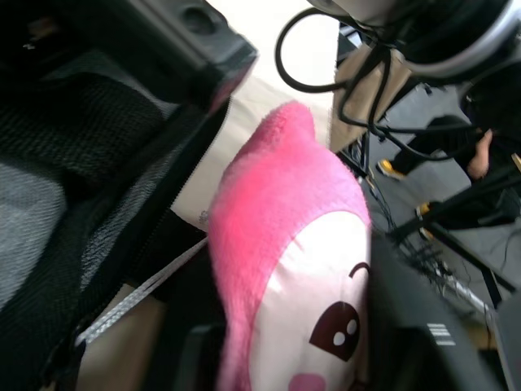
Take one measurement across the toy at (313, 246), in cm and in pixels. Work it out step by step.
Real size ≈ 3.4 cm
Edges: (209, 246), (370, 246)
Apparent size = 370 - 209 = 161 px
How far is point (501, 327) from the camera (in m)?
0.22
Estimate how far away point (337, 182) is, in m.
0.07
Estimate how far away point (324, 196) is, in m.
0.07
